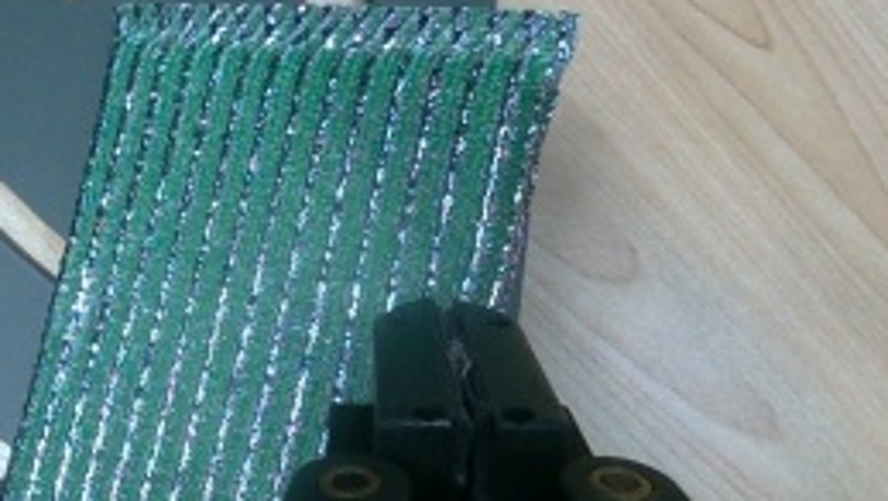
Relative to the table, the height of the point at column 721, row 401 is 0.000m.
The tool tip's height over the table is 0.051m.
